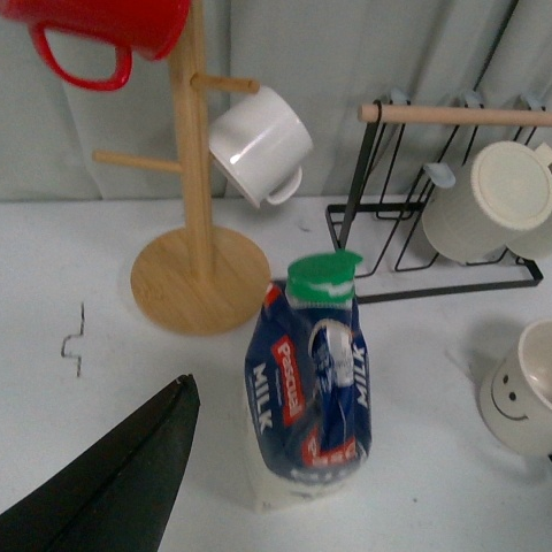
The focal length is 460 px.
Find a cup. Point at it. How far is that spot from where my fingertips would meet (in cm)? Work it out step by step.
Where the fingertips would meet: at (376, 380), depth ≈ 10.2 cm
Cup: at (260, 140), depth ≈ 33.6 cm
Ahead = object depth − fingertip depth = 33.6 − 10.2 = 23.4 cm
Right of the fingertips ≈ -6.4 cm
Down from the fingertips ≈ -12.6 cm
Distance = √(ahead² + right² + down²) = √(23.4² + (-6.4)² + (-12.6)²) = 27.3 cm
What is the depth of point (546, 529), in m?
0.358
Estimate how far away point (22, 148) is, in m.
0.393
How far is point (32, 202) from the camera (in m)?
0.460
